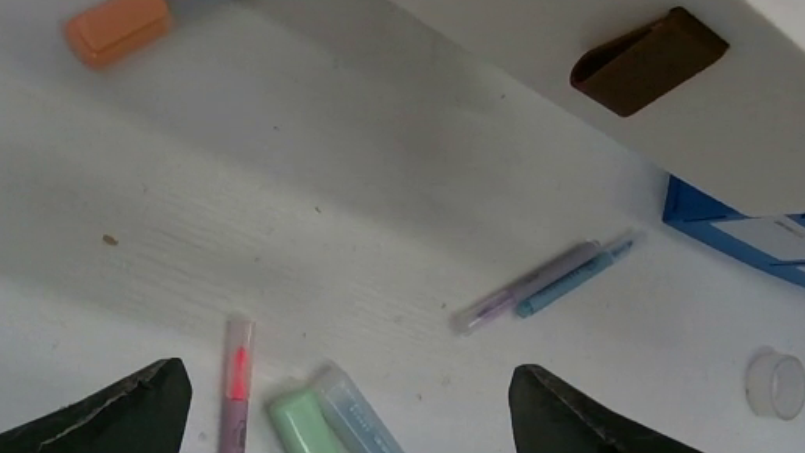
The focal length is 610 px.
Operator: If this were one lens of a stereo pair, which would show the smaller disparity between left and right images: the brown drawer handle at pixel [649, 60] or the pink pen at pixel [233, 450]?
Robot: The pink pen
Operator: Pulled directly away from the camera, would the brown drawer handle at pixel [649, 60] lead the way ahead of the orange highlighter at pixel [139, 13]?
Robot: No
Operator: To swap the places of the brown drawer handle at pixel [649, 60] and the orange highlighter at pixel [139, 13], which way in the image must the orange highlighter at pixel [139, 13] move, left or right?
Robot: Right
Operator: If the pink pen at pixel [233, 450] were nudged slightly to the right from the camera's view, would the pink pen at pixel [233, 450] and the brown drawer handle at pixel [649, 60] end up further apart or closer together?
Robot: Closer together
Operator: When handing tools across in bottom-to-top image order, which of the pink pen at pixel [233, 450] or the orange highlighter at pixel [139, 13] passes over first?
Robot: The pink pen
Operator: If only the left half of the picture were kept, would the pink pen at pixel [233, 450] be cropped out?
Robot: No
